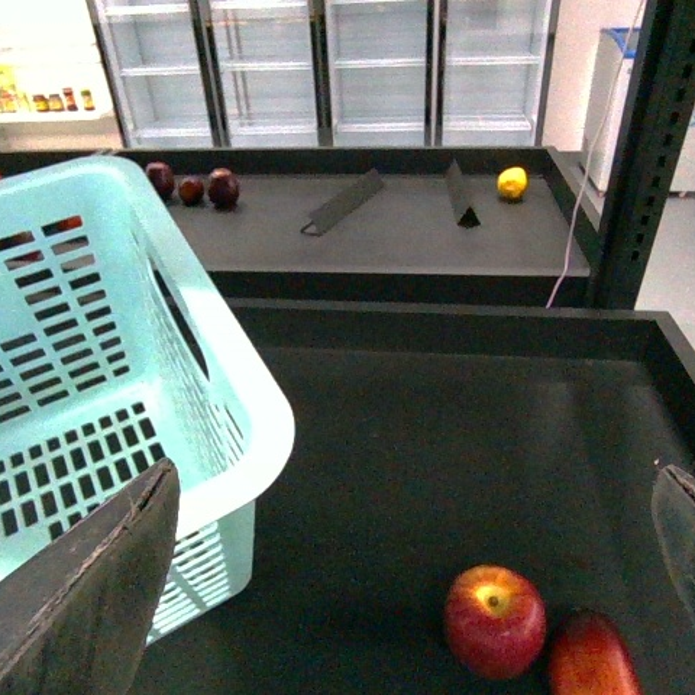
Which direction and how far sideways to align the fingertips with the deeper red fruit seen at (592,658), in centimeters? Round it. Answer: right 16
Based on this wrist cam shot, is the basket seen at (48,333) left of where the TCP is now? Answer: yes
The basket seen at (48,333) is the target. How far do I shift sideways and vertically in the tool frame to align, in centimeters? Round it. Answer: left 24 / down 13
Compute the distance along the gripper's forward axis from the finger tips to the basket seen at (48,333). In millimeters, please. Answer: 296
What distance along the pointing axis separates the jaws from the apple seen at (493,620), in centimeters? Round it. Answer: 21
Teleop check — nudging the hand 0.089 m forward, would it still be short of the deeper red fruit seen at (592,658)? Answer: yes
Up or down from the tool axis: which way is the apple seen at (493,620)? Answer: down
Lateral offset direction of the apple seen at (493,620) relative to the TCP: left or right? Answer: right
